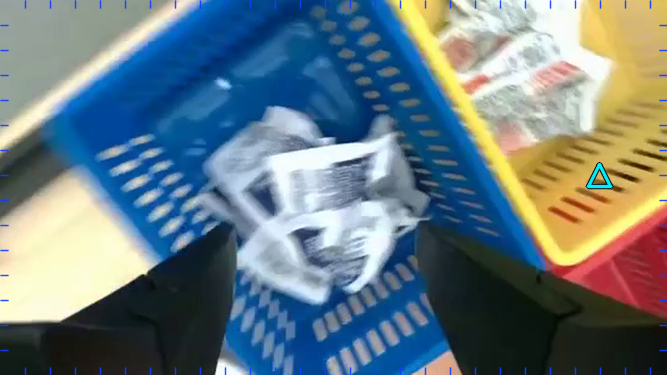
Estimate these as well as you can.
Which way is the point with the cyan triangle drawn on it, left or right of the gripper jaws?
Right

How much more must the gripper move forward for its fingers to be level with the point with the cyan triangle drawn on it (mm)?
Around 55 mm

